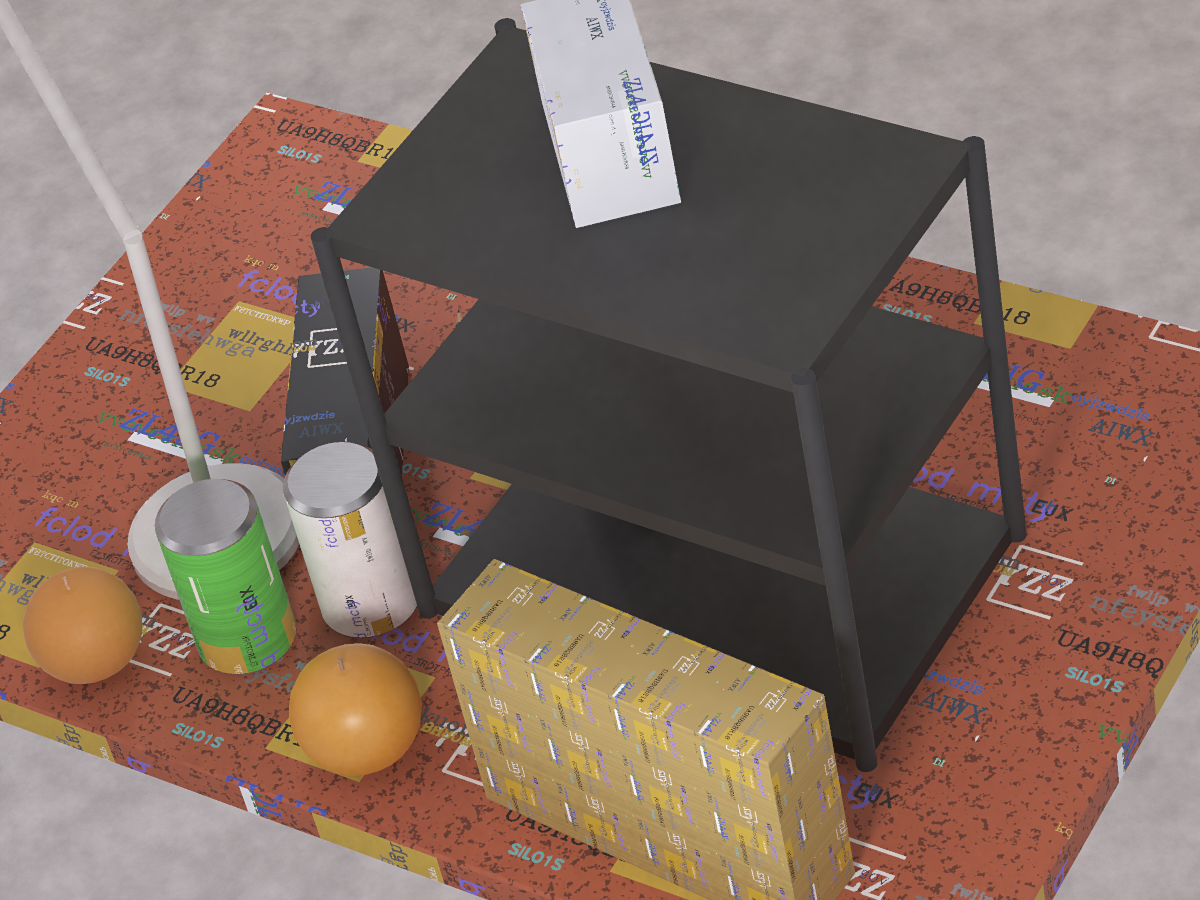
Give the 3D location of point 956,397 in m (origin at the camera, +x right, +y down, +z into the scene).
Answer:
(0.214, -0.031, 2.125)

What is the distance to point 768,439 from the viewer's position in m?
2.124

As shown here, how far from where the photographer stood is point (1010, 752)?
214.8 cm

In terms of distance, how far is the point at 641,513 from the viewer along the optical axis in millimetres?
2102

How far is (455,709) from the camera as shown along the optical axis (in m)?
2.244

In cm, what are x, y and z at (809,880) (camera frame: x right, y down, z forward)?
(12.1, 24.9, 205.1)

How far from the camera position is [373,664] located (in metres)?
2.183

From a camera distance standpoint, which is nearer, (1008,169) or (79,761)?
(79,761)

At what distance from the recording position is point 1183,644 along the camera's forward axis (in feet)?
7.207

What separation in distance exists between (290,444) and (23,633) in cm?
21.1

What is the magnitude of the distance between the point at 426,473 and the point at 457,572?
0.114m

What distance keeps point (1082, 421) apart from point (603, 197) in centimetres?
45.5

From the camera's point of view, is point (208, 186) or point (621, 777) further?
point (208, 186)

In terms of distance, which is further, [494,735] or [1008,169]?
[1008,169]

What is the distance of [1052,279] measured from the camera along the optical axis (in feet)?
12.130

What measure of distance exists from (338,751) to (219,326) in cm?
46.9

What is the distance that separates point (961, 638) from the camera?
7.279 feet

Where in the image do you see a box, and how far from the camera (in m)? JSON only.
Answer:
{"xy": [601, 107], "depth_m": 1.997}
